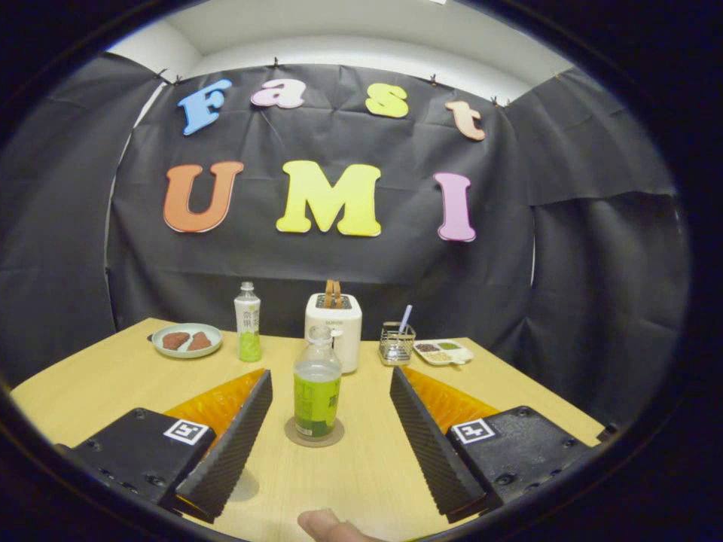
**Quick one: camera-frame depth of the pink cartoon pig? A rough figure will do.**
No pink cartoon pig in view.

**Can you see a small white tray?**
Yes.

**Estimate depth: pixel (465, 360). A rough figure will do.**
57cm.

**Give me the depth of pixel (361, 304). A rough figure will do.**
80cm.

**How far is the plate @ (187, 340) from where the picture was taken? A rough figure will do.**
51cm.

